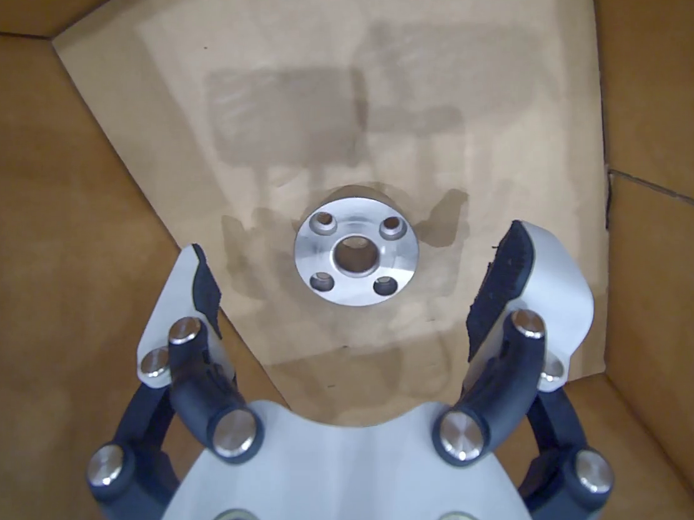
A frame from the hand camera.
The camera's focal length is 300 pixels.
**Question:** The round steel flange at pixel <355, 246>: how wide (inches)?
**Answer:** It measures about 2.1 inches.

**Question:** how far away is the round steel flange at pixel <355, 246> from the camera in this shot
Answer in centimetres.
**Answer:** Around 14.3 centimetres.

